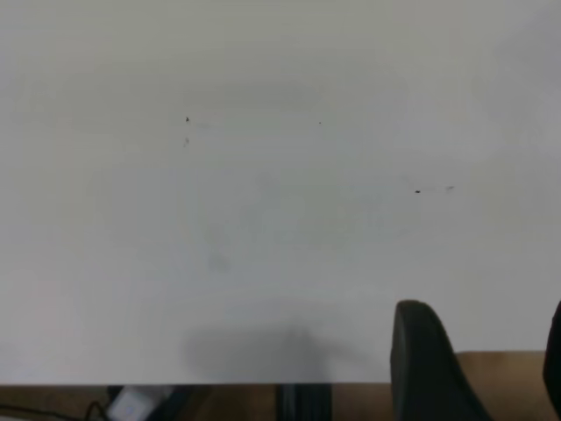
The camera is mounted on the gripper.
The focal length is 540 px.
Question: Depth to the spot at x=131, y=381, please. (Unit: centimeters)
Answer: 44.0

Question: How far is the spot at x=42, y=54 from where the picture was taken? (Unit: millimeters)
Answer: 488

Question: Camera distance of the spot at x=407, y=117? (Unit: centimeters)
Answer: 47.8

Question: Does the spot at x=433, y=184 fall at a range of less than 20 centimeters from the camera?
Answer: No.

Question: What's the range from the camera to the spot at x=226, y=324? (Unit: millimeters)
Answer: 447

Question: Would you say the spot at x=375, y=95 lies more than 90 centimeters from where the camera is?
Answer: No.

